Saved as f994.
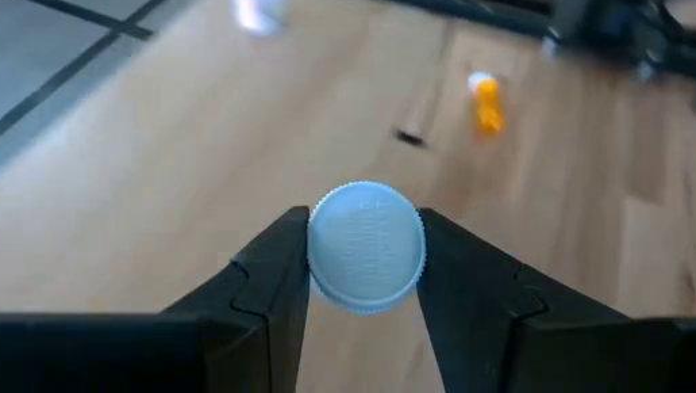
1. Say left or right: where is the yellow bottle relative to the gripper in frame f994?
right
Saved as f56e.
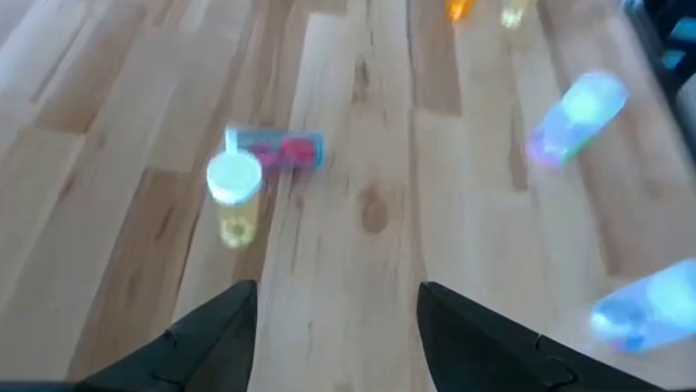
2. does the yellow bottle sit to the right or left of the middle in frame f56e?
left
